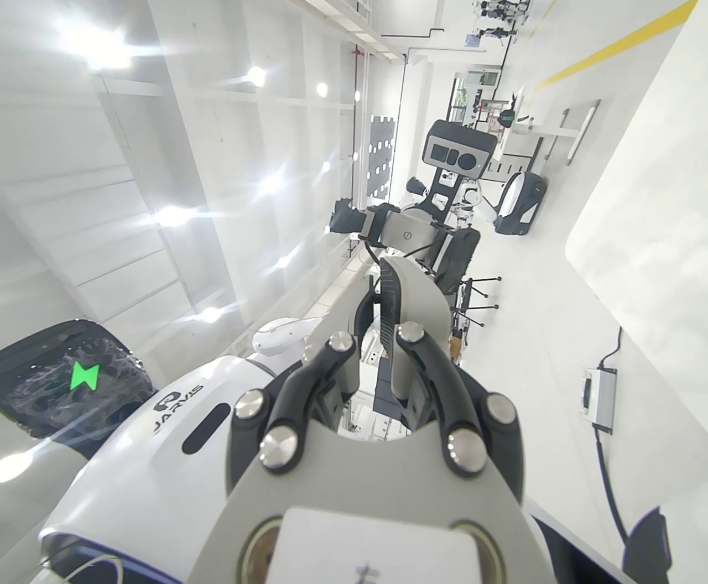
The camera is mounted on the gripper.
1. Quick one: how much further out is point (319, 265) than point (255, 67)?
3.2 meters.
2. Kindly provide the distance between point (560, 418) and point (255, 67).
6.8 meters.
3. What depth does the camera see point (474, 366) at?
3.7 meters.
